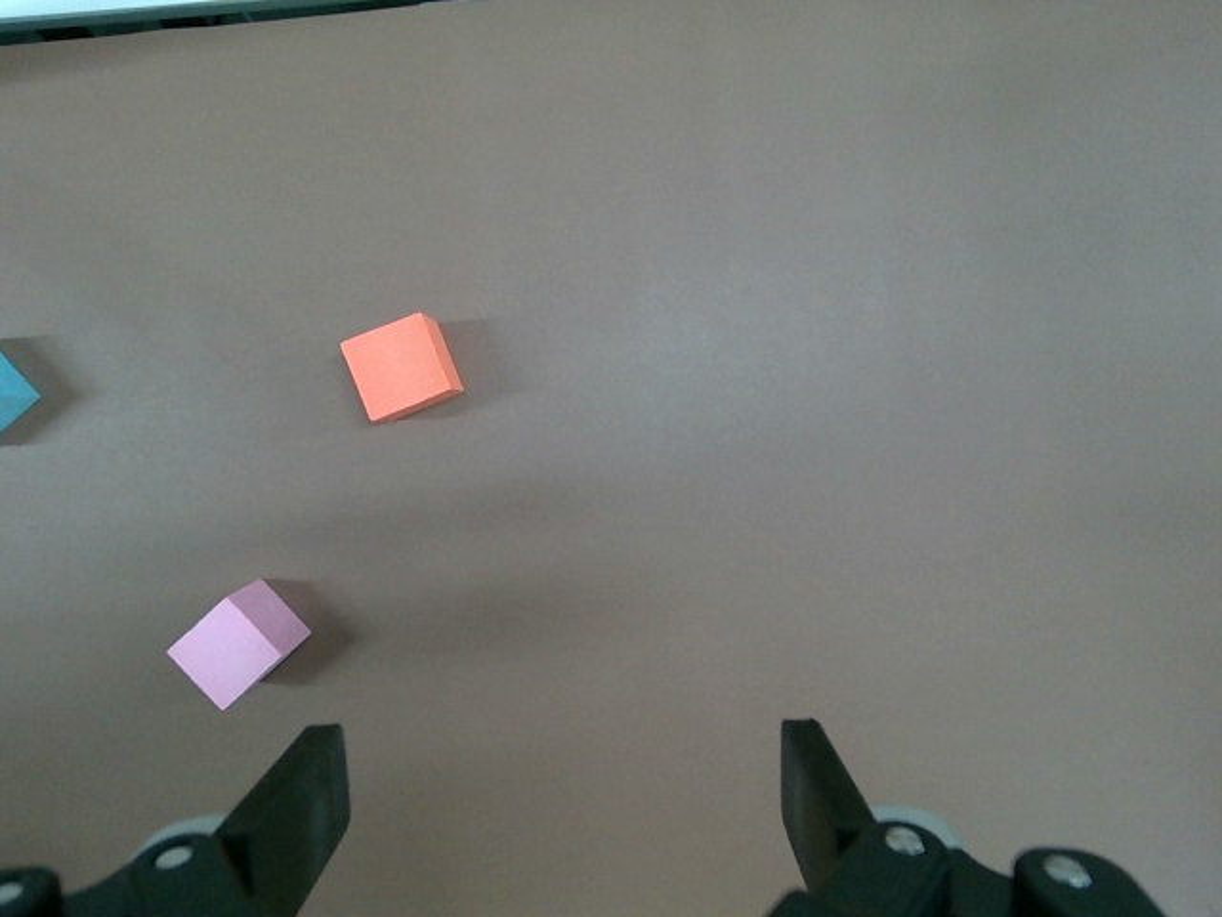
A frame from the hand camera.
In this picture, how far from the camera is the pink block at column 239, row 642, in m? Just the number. 0.520
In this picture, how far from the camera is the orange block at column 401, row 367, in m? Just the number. 0.521
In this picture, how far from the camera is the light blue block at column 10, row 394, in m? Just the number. 0.550
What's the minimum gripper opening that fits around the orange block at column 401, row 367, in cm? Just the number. 7.0
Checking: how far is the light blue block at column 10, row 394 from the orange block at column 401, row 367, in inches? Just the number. 12.1
